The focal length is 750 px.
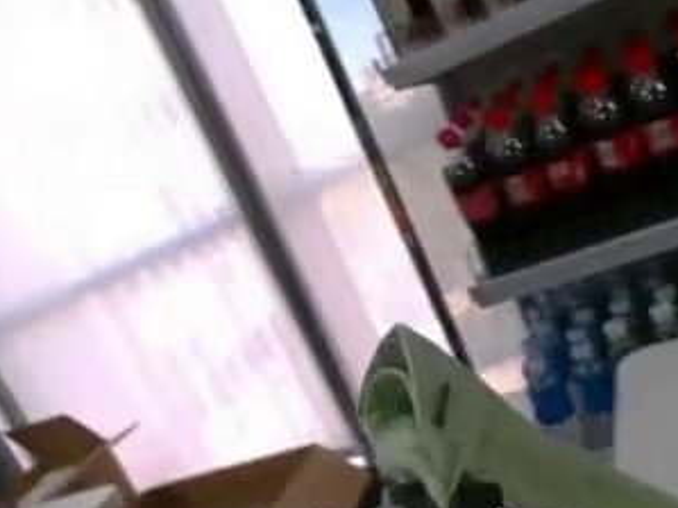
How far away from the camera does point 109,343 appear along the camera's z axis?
230.7 centimetres

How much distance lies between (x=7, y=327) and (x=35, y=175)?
52.6 centimetres

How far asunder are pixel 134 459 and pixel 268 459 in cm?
50.7

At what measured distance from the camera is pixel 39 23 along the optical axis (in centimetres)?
202.7

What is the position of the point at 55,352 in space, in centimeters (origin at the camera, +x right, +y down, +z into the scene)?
(-87.7, 30.9, 237.6)

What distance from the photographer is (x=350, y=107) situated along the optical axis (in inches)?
41.86

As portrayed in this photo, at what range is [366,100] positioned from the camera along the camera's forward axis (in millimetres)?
1698

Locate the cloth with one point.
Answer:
[452, 418]

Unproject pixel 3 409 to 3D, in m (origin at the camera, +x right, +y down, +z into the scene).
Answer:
(-1.091, 0.509, 2.489)

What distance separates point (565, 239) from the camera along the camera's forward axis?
3.661 ft

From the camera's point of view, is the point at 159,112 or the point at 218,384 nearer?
the point at 159,112

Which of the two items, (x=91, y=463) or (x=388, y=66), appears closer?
(x=388, y=66)

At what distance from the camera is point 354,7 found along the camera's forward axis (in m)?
1.604

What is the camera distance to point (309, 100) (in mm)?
1826

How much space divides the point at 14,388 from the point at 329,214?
127.6 cm

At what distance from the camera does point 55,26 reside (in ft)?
6.618

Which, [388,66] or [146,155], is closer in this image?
[388,66]

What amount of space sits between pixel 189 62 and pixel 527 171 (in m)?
1.110
